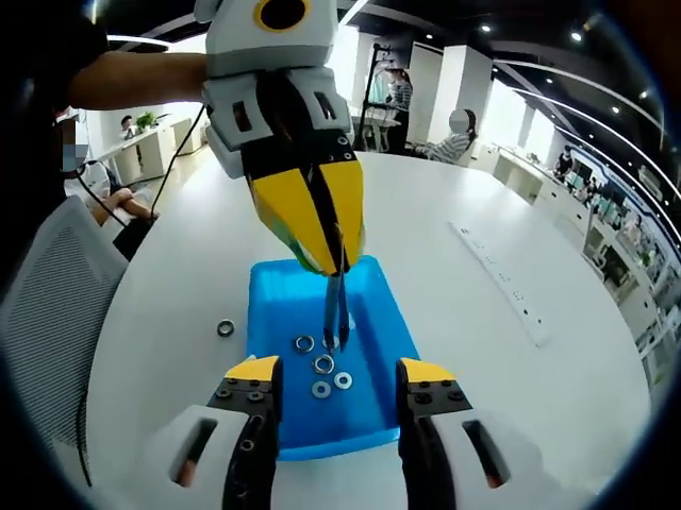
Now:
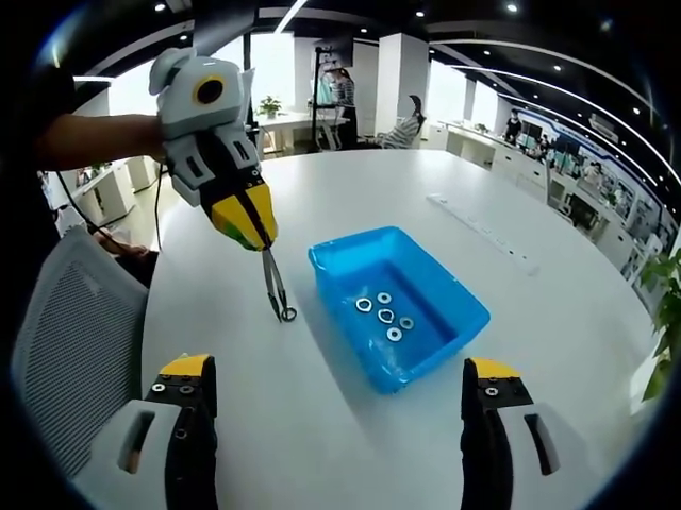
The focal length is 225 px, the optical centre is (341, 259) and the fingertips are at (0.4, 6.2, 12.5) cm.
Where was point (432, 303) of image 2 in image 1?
[385, 363]
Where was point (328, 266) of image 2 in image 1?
[278, 287]
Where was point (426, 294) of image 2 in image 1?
[382, 350]
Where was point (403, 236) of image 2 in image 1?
[378, 272]
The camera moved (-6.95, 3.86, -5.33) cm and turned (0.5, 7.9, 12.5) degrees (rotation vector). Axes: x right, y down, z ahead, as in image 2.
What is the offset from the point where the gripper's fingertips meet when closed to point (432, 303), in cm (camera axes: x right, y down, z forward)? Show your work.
Same point in image 1: (385, 363)
Lens distortion: small
With the camera's turn undone = (385, 363) rotated by (-0.5, -7.9, -12.5) degrees = (375, 354)
Disparity in x = 375 - 432 = -57 px
Pixels from centre = 375 - 341 = 34 px
Depth = (focal length · move right - pixels from centre · move ahead) / disparity = (225 · (-6.95) - 34 · (-5.33)) / (-57) = (-1563.75 - (-181.22)) / (-57) = -1382.53 / (-57) = 24.3 cm
Right of the camera ≈ 10.5 cm
Down from the camera ≈ 5.0 cm
From the fingertips = (right, down, depth) - fingertips = (10.5, 5.0, 24.3) - (0.4, 6.2, 12.5) = (10.1, -1.2, 11.8) cm
Between the fingers? no
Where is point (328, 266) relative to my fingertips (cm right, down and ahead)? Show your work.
Same point in image 1: (278, 287)
Lens distortion: small
With the camera's turn undone = (278, 287) rotated by (-0.5, -7.9, -12.5) degrees = (251, 307)
Disparity in x = 251 - 328 = -77 px
Pixels from centre = 251 - 341 = -90 px
Depth = (focal length · move right - pixels from centre · move ahead) / disparity = (225 · (-6.95) - (-90) · (-5.33)) / (-77) = (-1563.75 - 479.7) / (-77) = -2043.45 / (-77) = 26.5 cm
Right of the camera = (x - centre x) · depth / focal length = (328 - 341) · 26.5 / 225 = -1.5 cm
Down from the camera = (y - centre y) · depth / focal length = (266 - 259) · 26.5 / 225 = 0.8 cm
From the fingertips = (right, down, depth) - fingertips = (-1.5, 0.8, 26.5) - (0.4, 6.2, 12.5) = (-1.9, -5.4, 14.0) cm
Between the fingers? no
